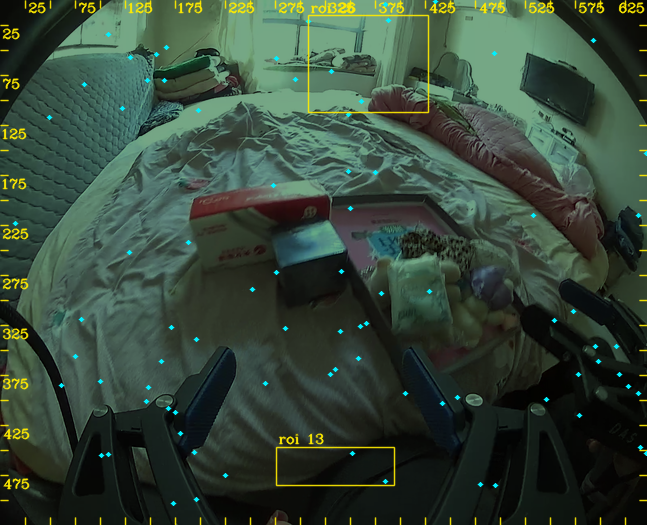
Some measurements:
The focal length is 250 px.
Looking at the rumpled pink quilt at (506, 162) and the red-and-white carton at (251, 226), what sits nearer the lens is the red-and-white carton.
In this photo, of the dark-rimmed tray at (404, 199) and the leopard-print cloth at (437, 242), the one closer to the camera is the leopard-print cloth.
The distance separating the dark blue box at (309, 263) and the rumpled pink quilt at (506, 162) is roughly 34.3 inches.
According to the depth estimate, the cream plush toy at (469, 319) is 9.6 inches from the camera.
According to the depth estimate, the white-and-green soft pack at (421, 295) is 8.7 inches from the camera.
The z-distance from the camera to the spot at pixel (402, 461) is 7.0 inches.
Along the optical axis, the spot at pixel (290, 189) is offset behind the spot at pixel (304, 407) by 4.0 inches.
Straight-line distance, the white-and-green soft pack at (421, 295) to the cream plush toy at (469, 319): 3.3 inches.
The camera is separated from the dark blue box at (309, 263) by 10.2 inches.
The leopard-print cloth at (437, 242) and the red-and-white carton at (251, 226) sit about 9.4 inches from each other.
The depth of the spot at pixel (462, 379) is 9.7 inches.
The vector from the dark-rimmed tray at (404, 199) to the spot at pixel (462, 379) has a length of 13.0 inches.
